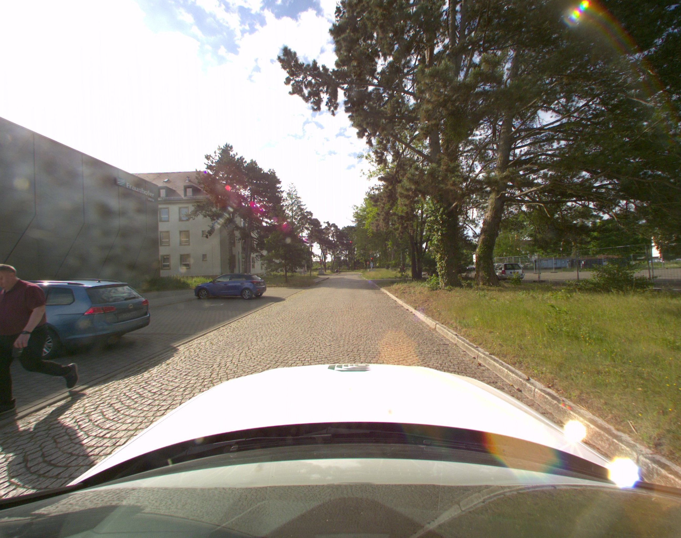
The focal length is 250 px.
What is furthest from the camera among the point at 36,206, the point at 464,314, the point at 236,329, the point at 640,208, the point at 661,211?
the point at 36,206

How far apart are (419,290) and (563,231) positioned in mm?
10597

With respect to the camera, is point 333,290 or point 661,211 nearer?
point 661,211

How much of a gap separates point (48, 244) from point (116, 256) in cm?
471

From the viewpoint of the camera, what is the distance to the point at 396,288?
1538cm

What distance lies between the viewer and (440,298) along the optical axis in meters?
9.60

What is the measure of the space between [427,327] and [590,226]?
14352mm

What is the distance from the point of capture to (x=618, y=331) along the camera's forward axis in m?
3.69

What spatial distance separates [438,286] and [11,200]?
2354 cm

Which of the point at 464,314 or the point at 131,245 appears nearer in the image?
the point at 464,314

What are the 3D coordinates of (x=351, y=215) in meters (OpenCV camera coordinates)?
(0.53, -4.20, 20.63)

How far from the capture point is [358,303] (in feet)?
36.1

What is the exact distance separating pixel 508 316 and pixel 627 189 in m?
7.60

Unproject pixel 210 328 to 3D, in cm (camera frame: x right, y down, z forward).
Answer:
(-401, 178, 758)

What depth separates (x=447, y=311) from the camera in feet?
23.1

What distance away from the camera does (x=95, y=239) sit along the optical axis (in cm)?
1890

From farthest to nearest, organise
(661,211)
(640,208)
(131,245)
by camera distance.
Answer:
(131,245) > (640,208) > (661,211)

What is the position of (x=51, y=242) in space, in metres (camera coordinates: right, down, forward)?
(-18.67, -1.57, 16.22)

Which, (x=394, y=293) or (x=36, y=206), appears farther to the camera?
(x=36, y=206)

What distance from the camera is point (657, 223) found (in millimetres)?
8356

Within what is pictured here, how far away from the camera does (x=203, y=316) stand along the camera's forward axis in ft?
31.2

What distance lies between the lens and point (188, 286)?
22.0 meters

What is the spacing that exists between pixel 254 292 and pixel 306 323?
808 cm
